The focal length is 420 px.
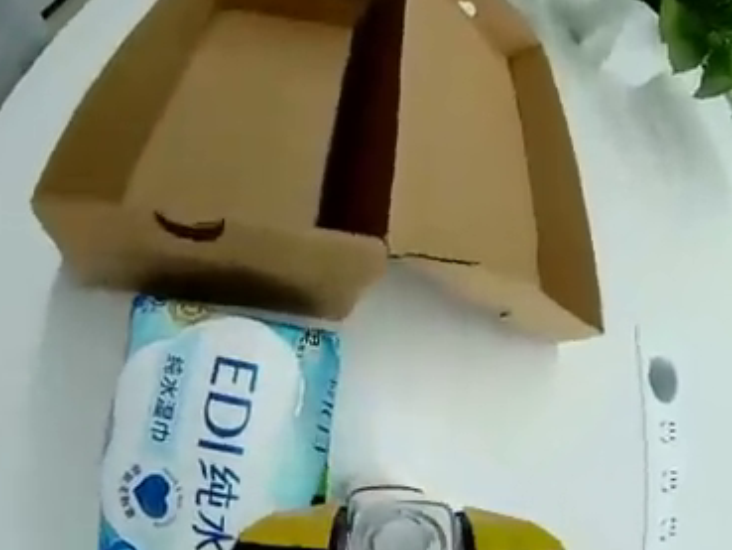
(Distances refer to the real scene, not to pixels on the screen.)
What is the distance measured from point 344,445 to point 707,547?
360mm

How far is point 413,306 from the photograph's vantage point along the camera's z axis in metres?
0.252

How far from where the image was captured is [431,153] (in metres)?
0.202

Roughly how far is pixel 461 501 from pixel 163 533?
164 mm

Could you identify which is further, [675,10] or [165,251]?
[675,10]

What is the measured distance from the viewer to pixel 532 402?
0.245 meters

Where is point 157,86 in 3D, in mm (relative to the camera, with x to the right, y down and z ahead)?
(-141, -128, 236)

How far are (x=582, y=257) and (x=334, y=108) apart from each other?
0.685ft

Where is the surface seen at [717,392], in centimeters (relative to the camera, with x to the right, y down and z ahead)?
(34.8, 10.9, 29.6)

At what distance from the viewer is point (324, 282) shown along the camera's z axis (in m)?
0.186

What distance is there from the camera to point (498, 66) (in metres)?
0.339

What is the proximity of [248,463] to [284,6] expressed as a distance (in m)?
0.368

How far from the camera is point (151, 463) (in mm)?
126

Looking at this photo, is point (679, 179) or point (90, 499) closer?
point (90, 499)

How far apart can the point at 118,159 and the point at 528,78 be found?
34.4 cm

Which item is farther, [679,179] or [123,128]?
[679,179]

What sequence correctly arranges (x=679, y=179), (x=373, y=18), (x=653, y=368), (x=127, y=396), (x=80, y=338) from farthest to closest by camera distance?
(x=679, y=179)
(x=373, y=18)
(x=653, y=368)
(x=80, y=338)
(x=127, y=396)

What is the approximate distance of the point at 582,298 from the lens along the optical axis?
24.9cm

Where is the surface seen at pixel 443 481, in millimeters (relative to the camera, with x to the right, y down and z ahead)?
(42, 116, 212)

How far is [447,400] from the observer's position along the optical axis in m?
0.233

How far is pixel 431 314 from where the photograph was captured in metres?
0.253

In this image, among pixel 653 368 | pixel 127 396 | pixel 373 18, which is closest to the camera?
pixel 127 396

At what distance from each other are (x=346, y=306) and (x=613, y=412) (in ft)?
0.700
